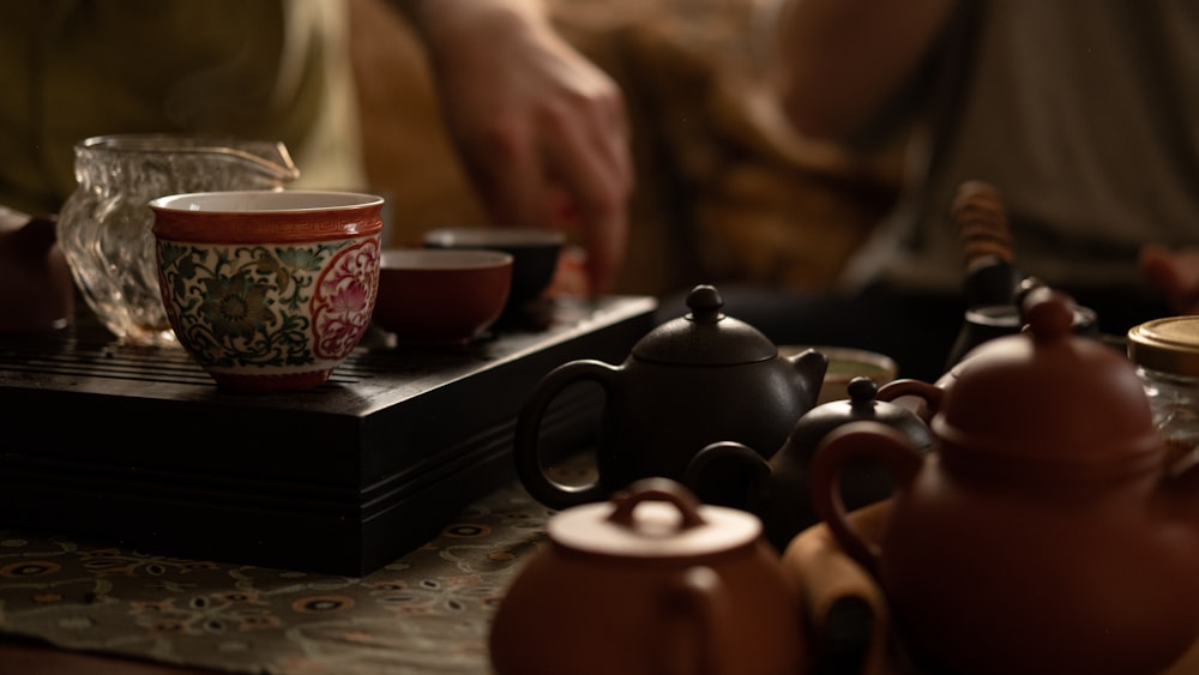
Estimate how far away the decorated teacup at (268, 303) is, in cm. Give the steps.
Edges: (158, 285), (379, 285)
Real size ≈ 7.9 cm
Apparent size = 379 - 158 = 221 px
Focal length ≈ 2610 px
Distance from the camera = focal length · real size / apparent size = 2610 · 7.9 / 221 = 93.3 cm
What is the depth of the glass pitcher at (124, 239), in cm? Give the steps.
Edges: (73, 171), (299, 172)
Real size ≈ 9.0 cm
Apparent size = √((299 - 73)² + (172 - 171)²) = 226 px
Distance from the camera = focal length · real size / apparent size = 2610 · 9.0 / 226 = 103.9 cm
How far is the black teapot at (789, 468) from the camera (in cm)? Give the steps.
Edges: (705, 501), (899, 405)
Real size ≈ 7.3 cm
Apparent size = √((899 - 705)² + (501 - 405)²) = 216 px
Distance from the camera = focal length · real size / apparent size = 2610 · 7.3 / 216 = 88.2 cm
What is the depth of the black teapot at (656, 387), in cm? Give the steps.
Edges: (544, 505), (814, 351)
Real size ≈ 11.2 cm
Apparent size = √((814 - 544)² + (505 - 351)²) = 311 px
Distance from the camera = focal length · real size / apparent size = 2610 · 11.2 / 311 = 94.0 cm
